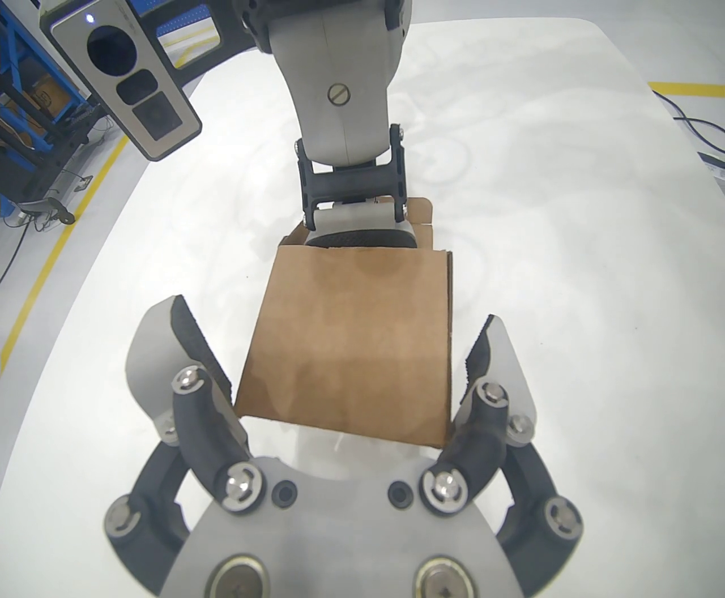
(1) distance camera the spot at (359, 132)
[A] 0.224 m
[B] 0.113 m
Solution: B
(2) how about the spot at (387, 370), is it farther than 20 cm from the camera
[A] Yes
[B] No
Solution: B
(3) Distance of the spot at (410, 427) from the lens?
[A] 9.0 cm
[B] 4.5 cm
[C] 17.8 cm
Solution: A
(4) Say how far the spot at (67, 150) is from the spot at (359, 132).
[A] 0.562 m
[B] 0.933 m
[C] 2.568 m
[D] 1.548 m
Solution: C
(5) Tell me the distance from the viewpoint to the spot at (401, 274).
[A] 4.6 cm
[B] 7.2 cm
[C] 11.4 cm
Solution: C
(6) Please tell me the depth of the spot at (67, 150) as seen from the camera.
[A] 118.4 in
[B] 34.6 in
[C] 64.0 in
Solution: C
